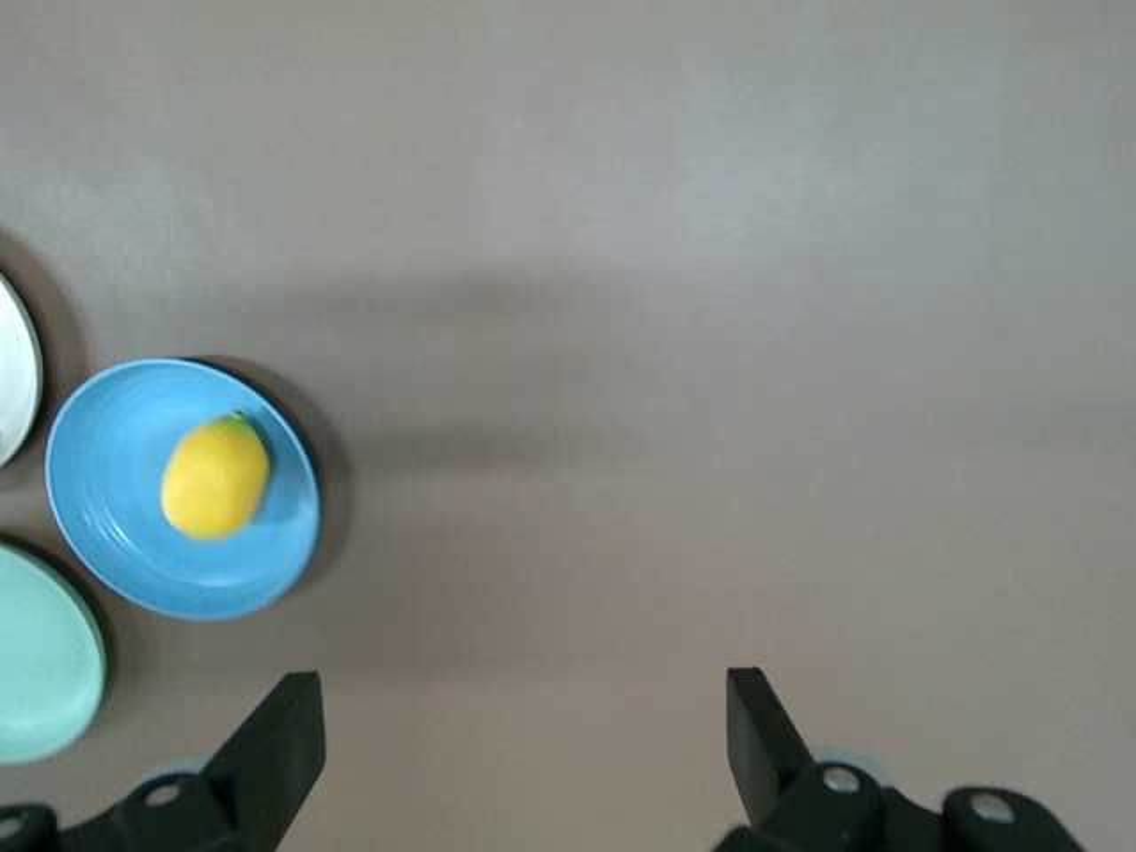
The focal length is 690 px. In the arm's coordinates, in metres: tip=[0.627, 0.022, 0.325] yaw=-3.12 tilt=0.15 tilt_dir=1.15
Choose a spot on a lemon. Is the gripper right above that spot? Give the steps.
Lemon: pixel (215, 480)
Where the gripper would land: (583, 395)
Gap right in the picture: about -0.237 m
Gap up in the picture: about -0.043 m
Picture right, in the arm's axes = (cos(yaw), sin(yaw)) = (cos(-3.12), sin(-3.12)) = (-1.000, -0.022)
Picture up, in the arm's axes = (-sin(yaw), cos(yaw)) = (0.022, -1.000)
Move = gap right * picture right + gap up * picture up = -0.237 * (-1.000, -0.022) + (-0.043) * (0.022, -1.000) = (0.236, 0.048) m
Target = tip + move = (0.627, 0.022) + (0.236, 0.048) = (0.863, 0.070) m
Length of the move = sqrt(0.236^2 + 0.048^2) = 0.241 m
Lined up (within 0.02 m)? 0.241 >= 0.02, so no
